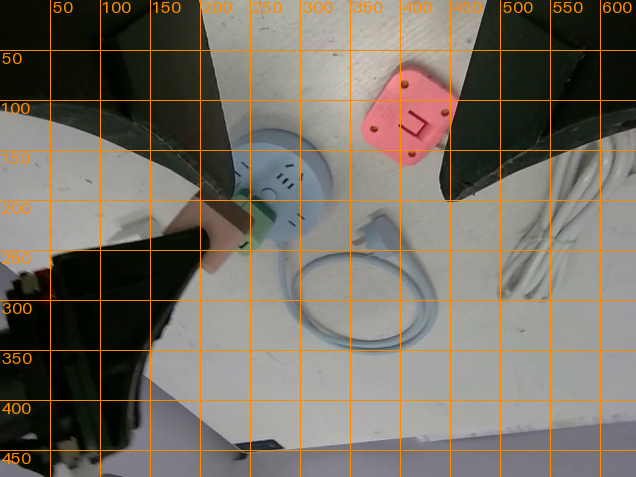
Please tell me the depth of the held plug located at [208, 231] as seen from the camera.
roughly 0.244 m
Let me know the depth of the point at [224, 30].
roughly 0.300 m
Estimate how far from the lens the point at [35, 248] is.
roughly 0.527 m
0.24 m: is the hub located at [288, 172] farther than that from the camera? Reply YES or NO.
YES
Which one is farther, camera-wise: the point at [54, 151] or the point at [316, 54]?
the point at [54, 151]
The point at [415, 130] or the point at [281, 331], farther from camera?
the point at [281, 331]
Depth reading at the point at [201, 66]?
roughly 0.109 m
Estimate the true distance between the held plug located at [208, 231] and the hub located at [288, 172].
roughly 0.106 m
